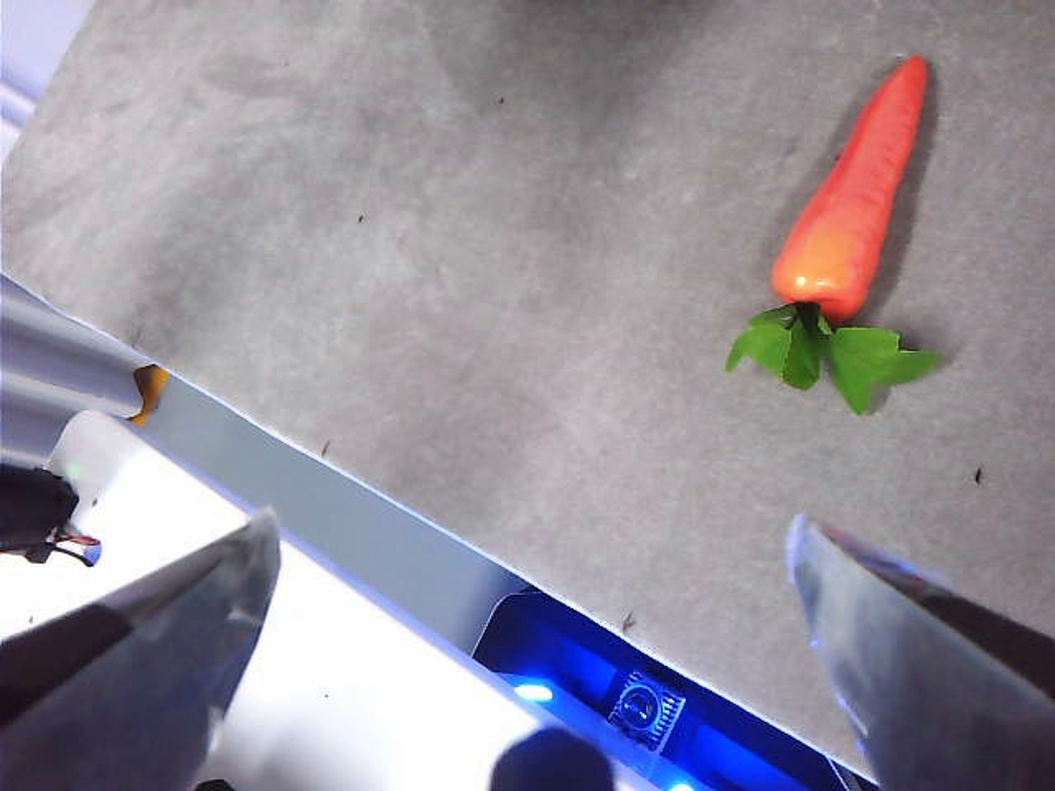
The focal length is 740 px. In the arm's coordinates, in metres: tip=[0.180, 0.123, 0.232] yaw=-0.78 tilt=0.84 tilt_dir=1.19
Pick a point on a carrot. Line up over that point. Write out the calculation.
Carrot: at (826, 264)
Going straight down, the gripper lands at: (743, 632)
Error right in the image ≈ 0.057 m
Error up in the image ≈ 0.150 m
Image right, in the arm's axes = (cos(yaw), sin(yaw)) = (cos(-0.78), sin(-0.78)) = (0.711, -0.703)
Image up, in the arm's axes = (-sin(yaw), cos(yaw)) = (0.703, 0.711)
Move = error right * image right + error up * image up = 0.057 * (0.711, -0.703) + 0.150 * (0.703, 0.711) = (0.146, 0.067) m
Goal = tip + move = (0.180, 0.123) + (0.146, 0.067) = (0.326, 0.190) m
Distance to move = sqrt(0.146^2 + 0.067^2) = 0.161 m
Lined up before the move (within 0.02 m)? 0.161 >= 0.02, so no
